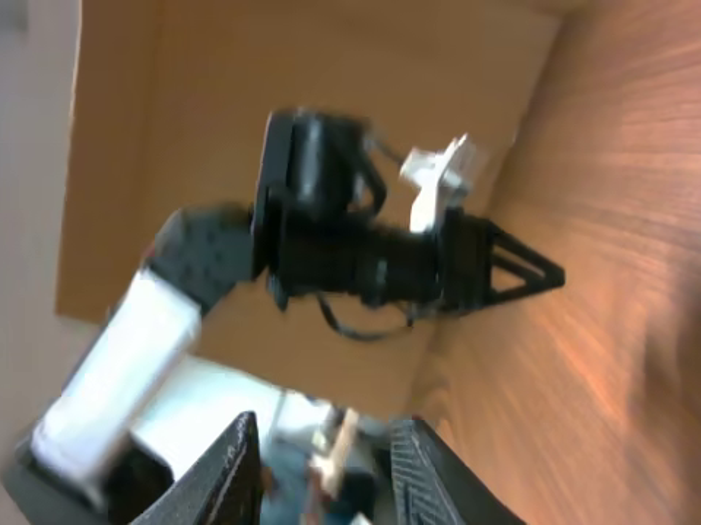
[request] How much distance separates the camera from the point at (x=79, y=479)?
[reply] roughly 345 mm
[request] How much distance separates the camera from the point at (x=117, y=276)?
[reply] roughly 859 mm
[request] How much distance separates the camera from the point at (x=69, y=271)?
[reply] roughly 771 mm
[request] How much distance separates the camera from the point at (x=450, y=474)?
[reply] roughly 67 mm
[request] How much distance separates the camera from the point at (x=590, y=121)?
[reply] roughly 541 mm
